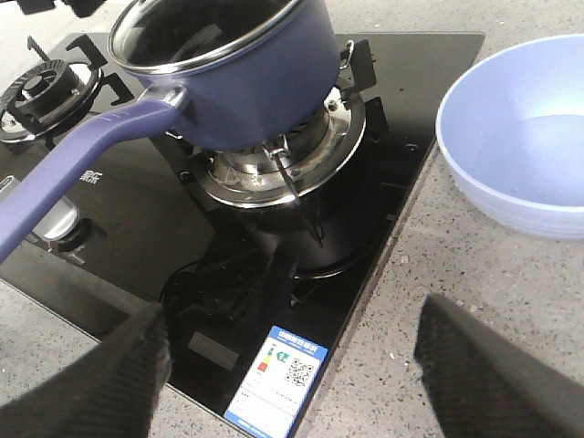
Left or right: where is the bowl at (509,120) relative to the jaws?
A: right
B: left
-> A: right
Q: in the end effector's frame, how should the end effector translate to align with the long handle?
A: right 89 millimeters, then down 28 millimeters
B: left 89 millimeters, then down 28 millimeters
C: right 89 millimeters, then up 28 millimeters
D: left 89 millimeters, then up 28 millimeters
-> D: left 89 millimeters, then up 28 millimeters
Up or down, in the image from the gripper's camera, to point the fingers at the bowl?
A: up
B: down
-> A: up
Compute the distance along the gripper's forward axis from the finger tips to the bowl.
A: 493 millimeters
B: 242 millimeters
C: 119 millimeters
-> B: 242 millimeters
